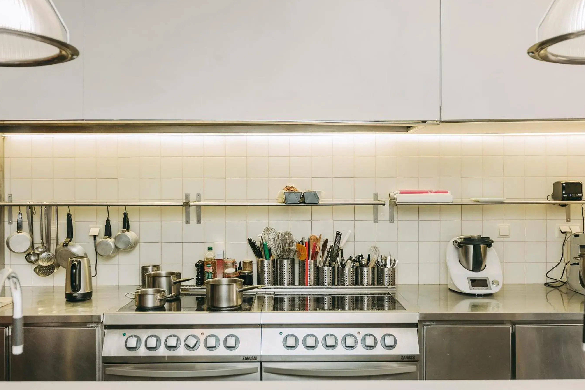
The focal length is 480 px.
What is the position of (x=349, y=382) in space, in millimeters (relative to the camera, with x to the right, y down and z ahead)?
(156, 514, 1304)

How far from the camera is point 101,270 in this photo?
2688 millimetres

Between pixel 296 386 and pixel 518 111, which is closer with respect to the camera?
pixel 296 386

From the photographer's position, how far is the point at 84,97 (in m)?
2.23

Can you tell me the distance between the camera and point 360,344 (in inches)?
80.5

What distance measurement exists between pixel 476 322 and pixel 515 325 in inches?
6.8

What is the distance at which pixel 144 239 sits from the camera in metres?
2.70

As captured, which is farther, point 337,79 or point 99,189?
point 99,189

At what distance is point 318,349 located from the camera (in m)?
2.03

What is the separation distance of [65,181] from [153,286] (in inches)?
33.7

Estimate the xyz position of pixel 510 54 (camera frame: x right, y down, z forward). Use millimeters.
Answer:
(1029, -663, 2248)

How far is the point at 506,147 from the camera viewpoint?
2.73 metres

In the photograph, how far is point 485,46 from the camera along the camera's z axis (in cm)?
226

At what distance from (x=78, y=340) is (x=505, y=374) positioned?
72.6 inches

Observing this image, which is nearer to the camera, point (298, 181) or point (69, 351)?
point (69, 351)

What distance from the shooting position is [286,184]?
2715 millimetres

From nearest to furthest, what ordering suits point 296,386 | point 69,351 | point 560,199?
point 296,386
point 69,351
point 560,199

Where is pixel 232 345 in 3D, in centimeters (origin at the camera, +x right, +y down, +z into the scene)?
(-25, 64, 202)

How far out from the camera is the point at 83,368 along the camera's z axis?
2.04 meters

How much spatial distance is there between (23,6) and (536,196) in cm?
267

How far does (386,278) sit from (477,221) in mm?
650

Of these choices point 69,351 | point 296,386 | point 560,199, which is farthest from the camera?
point 560,199

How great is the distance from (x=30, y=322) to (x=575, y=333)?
2354 millimetres
